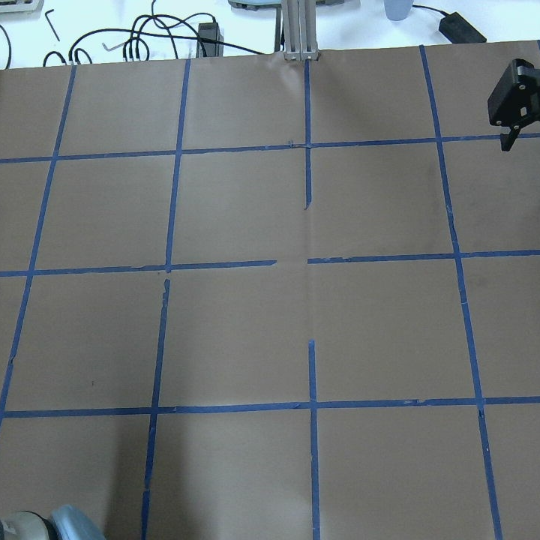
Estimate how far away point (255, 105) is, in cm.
103.2
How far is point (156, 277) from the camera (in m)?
0.891
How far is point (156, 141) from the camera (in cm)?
100.6
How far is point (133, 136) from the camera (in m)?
1.021
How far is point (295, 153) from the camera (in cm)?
98.0
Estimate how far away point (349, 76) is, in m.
1.044
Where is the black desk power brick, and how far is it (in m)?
(452, 25), 1.166 m
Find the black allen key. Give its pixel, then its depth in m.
(49, 11), 1.288 m
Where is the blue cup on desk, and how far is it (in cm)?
(395, 10), 118.2 cm
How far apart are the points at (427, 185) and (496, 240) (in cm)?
15.5
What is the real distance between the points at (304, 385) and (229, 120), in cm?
53.8
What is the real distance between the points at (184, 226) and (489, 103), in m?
0.585
